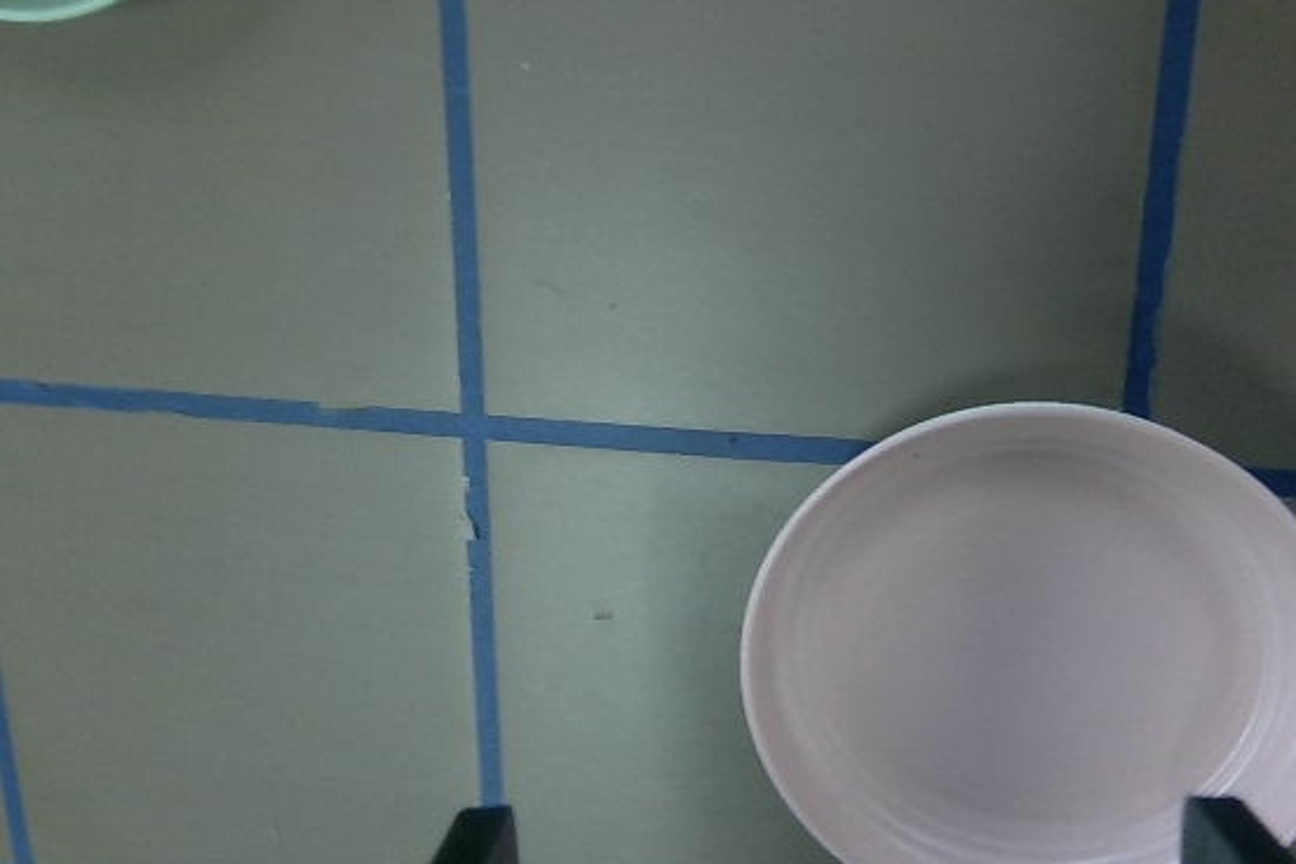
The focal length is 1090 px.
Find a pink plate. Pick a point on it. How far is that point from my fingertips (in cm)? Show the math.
Where the fingertips would meet: pixel (842, 826), depth ≈ 16.0 cm
Pink plate: pixel (1041, 621), depth ≈ 39.2 cm
Ahead = object depth - fingertip depth = 39.2 - 16.0 = 23.2 cm
Right of the fingertips ≈ 9.0 cm
Down from the fingertips ≈ 0.9 cm
Straight-line distance = √(ahead² + right² + down²) = √(23.2² + 9.0² + 0.9²) = 24.9 cm
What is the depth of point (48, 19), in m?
0.386
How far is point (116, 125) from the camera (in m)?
0.418
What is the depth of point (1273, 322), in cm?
35.9
